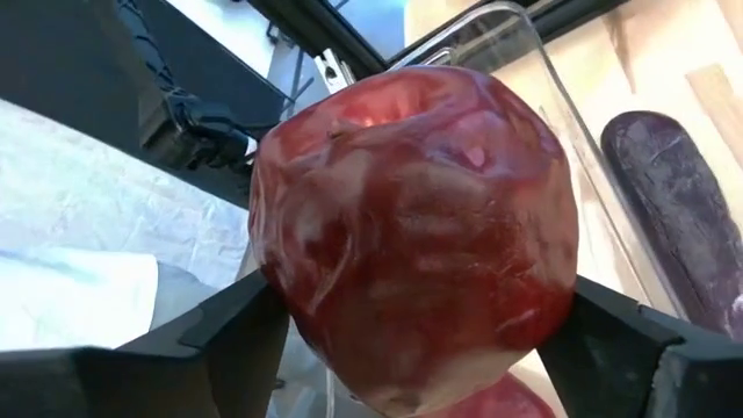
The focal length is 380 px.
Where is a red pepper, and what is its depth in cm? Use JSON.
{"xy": [413, 214], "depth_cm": 6.9}
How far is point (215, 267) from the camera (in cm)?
276.1
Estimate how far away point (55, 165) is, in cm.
242.5
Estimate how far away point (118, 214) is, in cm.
255.1
